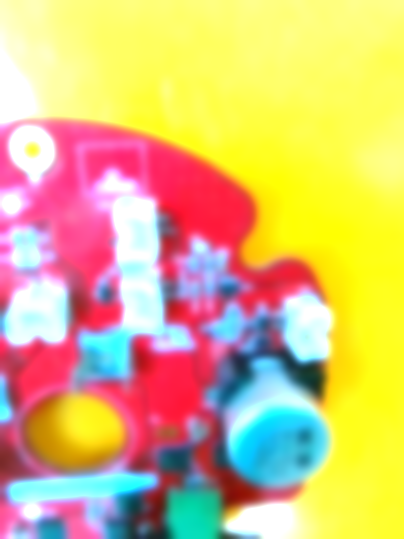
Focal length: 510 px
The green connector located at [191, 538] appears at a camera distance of 9cm.
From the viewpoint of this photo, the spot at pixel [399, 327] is 10cm away.
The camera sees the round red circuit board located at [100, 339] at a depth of 9cm.
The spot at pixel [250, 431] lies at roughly 8cm from the camera.
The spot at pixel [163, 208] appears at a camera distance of 8cm.
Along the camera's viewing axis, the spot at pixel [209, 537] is 9cm out.
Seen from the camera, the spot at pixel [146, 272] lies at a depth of 8cm.
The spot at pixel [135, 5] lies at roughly 8cm from the camera.
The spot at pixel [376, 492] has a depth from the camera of 11cm.
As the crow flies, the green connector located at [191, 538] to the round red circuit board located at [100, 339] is 4cm.
